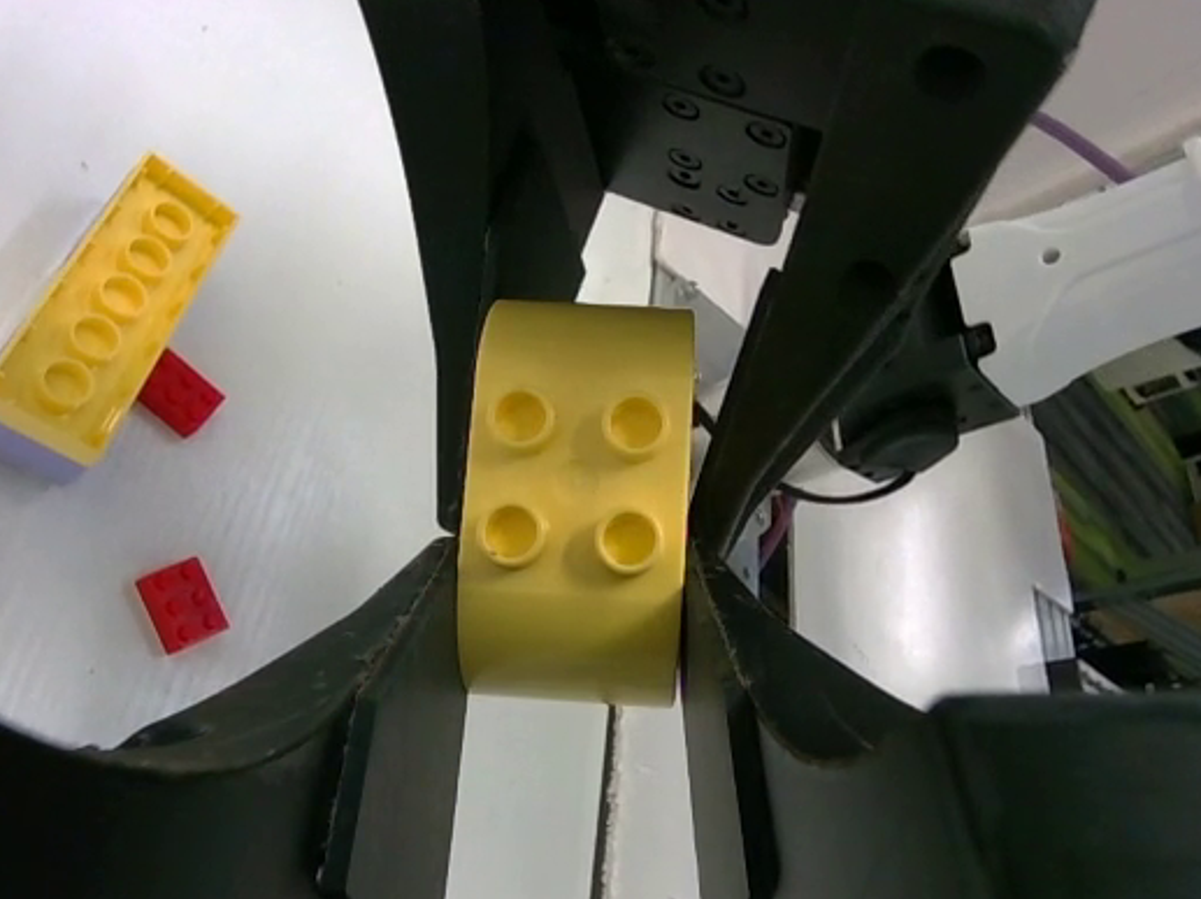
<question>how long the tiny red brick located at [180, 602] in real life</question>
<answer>2.4 cm</answer>
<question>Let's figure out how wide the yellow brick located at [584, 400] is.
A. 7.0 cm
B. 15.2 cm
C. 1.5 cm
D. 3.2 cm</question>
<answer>D</answer>
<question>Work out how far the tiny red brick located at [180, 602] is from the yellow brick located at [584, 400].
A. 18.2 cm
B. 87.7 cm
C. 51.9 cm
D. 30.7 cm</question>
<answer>A</answer>
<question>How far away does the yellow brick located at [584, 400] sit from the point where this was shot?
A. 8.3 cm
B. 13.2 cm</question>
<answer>B</answer>
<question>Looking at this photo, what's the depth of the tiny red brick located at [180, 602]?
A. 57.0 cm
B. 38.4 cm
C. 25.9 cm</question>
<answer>C</answer>
